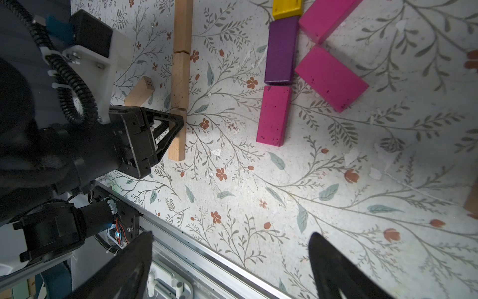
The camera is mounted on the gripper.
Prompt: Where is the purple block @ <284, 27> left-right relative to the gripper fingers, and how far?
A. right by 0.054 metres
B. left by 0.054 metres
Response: A

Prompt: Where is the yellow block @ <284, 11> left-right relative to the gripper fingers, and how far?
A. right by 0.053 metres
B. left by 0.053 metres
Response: A

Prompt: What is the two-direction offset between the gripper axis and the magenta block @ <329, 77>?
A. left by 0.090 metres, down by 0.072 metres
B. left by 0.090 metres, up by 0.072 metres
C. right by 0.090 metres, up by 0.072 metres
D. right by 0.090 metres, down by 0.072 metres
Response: C

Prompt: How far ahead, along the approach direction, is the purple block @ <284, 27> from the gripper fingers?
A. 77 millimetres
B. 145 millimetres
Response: B

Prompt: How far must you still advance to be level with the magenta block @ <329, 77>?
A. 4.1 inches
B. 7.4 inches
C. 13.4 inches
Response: A

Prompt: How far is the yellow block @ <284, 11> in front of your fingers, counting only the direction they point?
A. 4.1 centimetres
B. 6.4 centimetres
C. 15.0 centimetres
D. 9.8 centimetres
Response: C

